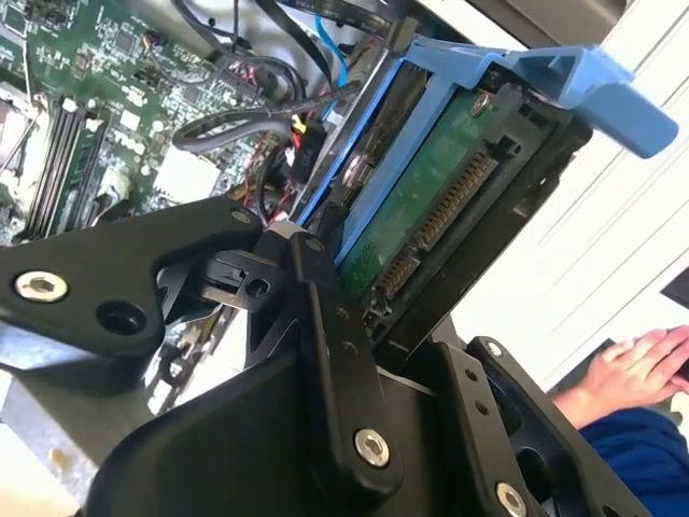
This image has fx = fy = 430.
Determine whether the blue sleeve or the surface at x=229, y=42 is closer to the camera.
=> The surface at x=229, y=42 is nearer the lens.
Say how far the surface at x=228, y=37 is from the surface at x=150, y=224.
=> The distance is about 28.1 centimeters.
